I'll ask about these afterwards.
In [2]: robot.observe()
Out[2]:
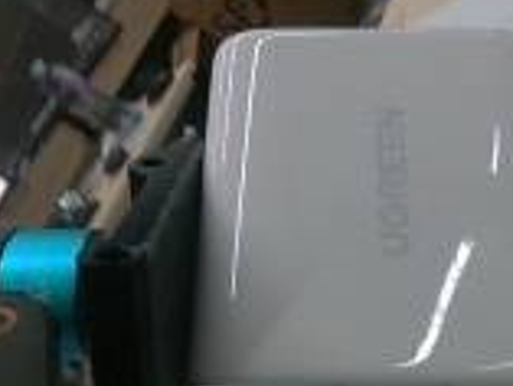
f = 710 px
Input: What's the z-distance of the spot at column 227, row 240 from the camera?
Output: 3.6 inches
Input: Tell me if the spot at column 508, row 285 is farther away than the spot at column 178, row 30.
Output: no
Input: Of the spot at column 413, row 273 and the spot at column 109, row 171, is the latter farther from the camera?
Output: yes
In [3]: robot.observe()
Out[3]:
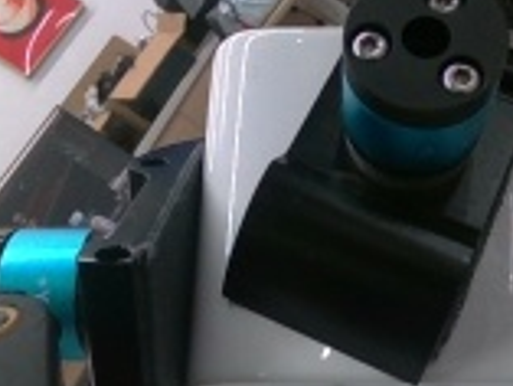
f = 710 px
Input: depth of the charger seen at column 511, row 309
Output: 3.1 inches
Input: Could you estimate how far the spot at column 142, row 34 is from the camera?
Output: 140.3 inches
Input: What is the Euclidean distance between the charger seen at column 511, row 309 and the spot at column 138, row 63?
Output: 127.2 inches
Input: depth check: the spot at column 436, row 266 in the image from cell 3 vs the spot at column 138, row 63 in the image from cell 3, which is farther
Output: the spot at column 138, row 63 in the image from cell 3
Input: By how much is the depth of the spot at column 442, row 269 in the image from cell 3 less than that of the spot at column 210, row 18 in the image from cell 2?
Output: 98.1 inches
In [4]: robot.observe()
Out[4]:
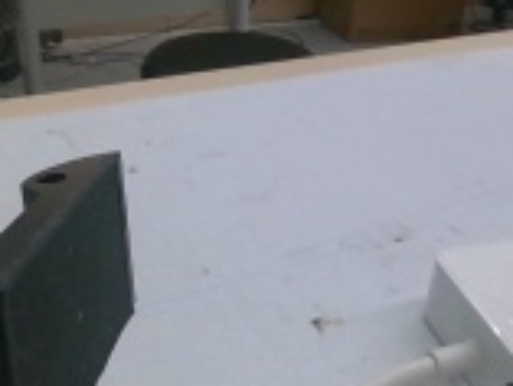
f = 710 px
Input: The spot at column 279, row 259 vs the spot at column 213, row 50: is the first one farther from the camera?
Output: no
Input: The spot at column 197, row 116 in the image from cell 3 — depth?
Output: 114.2 inches
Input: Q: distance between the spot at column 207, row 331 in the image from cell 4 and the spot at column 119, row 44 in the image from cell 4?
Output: 92.1 inches
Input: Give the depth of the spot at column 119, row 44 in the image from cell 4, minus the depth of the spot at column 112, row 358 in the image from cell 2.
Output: 95.7 inches
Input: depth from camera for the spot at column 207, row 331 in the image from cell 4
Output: 11.1 inches
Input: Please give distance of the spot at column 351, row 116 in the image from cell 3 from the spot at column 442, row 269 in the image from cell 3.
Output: 0.7 inches
